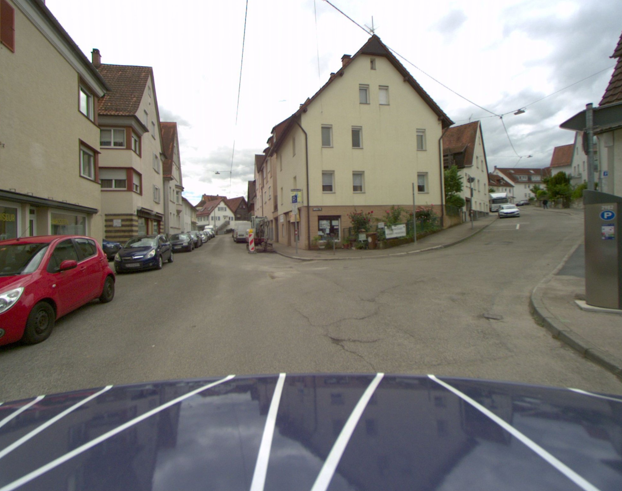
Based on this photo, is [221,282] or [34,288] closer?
[34,288]

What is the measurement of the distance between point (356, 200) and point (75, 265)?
54.0ft

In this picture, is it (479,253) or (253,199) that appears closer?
(479,253)

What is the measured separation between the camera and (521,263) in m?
10.2

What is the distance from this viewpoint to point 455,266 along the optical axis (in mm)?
10304

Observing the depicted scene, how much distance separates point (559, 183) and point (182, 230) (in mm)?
59494

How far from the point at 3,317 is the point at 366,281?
755 cm

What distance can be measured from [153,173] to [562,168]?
7186cm

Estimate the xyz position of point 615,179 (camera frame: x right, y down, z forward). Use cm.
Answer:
(966, -213, 1017)

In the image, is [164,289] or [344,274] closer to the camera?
[164,289]

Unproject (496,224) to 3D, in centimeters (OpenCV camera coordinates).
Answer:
(1684, -203, 2835)

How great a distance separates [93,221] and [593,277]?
16.8m

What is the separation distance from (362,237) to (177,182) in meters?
29.7

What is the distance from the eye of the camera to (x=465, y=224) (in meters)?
28.6

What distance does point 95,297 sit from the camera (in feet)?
18.4

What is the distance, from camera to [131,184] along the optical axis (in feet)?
60.8

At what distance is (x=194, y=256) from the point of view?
57.0 feet

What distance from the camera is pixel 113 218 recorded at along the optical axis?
18.3m

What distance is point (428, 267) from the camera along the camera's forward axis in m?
10.3

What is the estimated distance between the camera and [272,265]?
13067mm

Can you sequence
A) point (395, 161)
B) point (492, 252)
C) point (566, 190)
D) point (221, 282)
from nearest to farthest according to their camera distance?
point (221, 282) → point (492, 252) → point (395, 161) → point (566, 190)

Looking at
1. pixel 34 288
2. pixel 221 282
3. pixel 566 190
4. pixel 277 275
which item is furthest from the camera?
pixel 566 190

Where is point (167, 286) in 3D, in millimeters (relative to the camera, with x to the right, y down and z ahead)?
(-4310, 1232, 8348)
